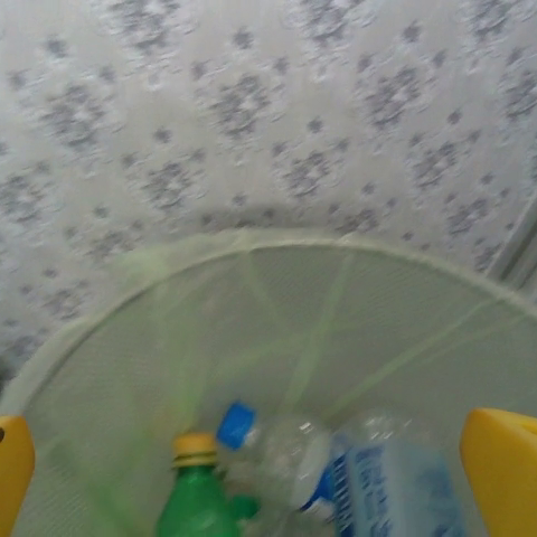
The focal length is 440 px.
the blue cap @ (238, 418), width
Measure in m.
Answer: 0.019
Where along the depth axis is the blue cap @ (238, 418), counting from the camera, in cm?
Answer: 30.4
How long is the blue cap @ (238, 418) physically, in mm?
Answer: 29
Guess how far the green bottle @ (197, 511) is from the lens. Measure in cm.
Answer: 26.8
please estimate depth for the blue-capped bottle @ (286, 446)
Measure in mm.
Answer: 298
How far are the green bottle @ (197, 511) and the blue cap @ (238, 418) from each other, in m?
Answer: 0.063
